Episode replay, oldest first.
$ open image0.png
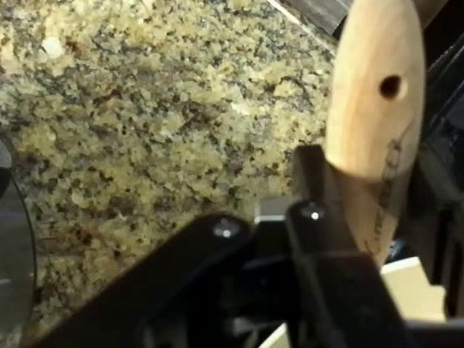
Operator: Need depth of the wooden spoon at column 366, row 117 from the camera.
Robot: approx. 144 millimetres
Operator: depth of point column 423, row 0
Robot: approx. 1272 millimetres
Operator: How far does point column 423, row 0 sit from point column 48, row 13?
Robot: approx. 1030 millimetres
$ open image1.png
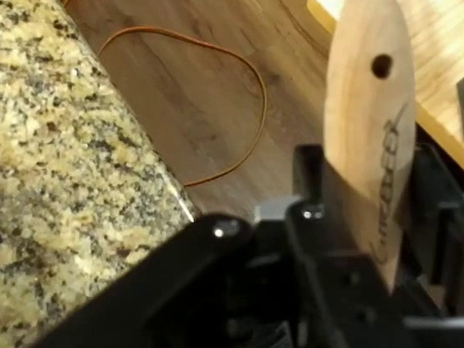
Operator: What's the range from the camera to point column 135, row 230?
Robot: approx. 394 millimetres
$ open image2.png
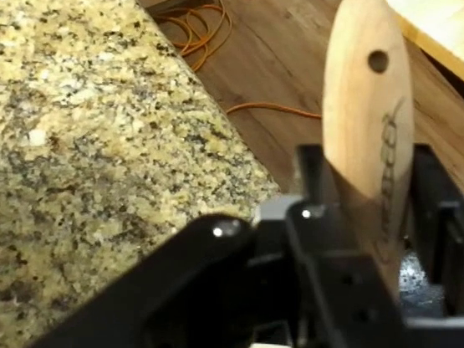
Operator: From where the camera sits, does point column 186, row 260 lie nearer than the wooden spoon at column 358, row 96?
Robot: yes
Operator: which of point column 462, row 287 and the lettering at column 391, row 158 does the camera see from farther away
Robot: the lettering at column 391, row 158
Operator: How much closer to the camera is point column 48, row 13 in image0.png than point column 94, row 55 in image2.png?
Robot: 80 millimetres
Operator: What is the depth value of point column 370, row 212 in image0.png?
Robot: approx. 155 millimetres
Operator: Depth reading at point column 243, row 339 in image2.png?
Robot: approx. 125 millimetres
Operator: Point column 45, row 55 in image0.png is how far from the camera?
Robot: approx. 429 millimetres
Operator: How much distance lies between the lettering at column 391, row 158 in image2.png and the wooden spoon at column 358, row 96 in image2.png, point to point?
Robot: approx. 17 millimetres
